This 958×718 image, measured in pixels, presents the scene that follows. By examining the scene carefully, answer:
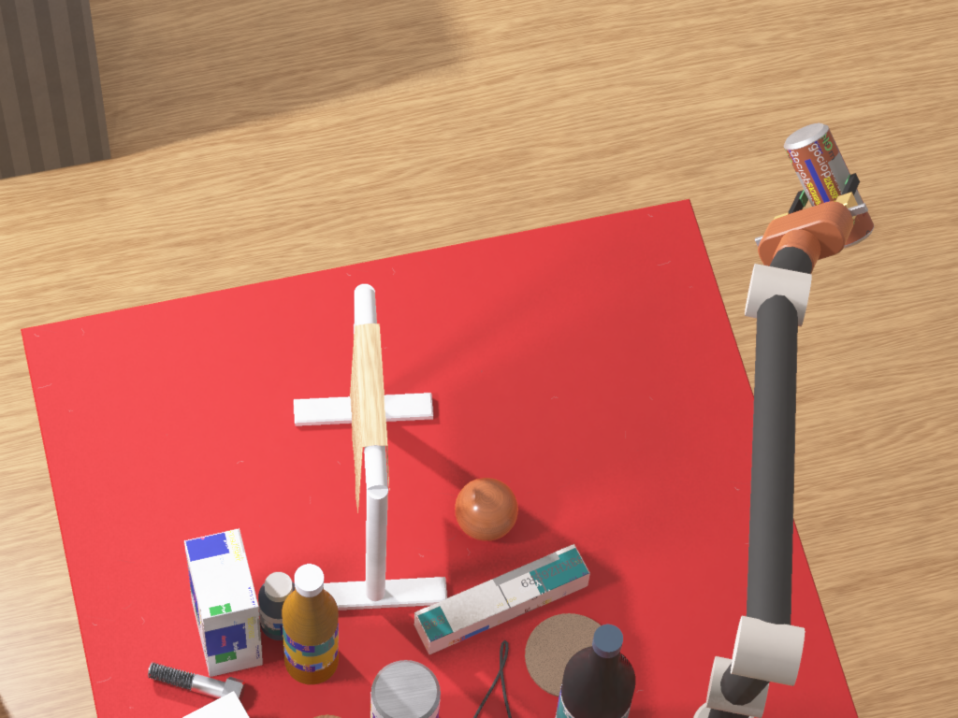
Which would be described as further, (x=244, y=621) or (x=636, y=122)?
(x=636, y=122)

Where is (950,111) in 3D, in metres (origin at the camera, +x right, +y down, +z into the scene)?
(0.755, -0.397, 4.593)

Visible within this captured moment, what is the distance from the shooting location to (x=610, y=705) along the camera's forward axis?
2.964 metres

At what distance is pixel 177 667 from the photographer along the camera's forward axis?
3172 millimetres

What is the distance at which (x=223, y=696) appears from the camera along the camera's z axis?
3.077 m

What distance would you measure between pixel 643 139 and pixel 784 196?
0.793ft

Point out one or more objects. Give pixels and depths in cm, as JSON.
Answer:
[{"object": "bolt", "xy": [196, 682], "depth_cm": 313.9}, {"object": "ball", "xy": [486, 509], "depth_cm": 320.2}]

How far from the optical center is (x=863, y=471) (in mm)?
4289

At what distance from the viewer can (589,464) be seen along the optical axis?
10.855 feet

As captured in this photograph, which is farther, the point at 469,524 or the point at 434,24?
the point at 434,24

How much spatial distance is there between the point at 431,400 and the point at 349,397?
0.096 m

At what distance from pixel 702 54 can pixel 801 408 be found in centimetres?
64.8

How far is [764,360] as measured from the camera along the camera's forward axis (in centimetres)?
285.7

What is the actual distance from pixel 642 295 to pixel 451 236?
1066 millimetres

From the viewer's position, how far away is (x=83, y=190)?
4460mm

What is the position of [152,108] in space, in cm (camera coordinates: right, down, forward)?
(-51.6, -39.6, 453.4)

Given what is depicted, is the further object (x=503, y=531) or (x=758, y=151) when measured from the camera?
(x=758, y=151)

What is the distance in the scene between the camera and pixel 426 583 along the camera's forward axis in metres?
3.218
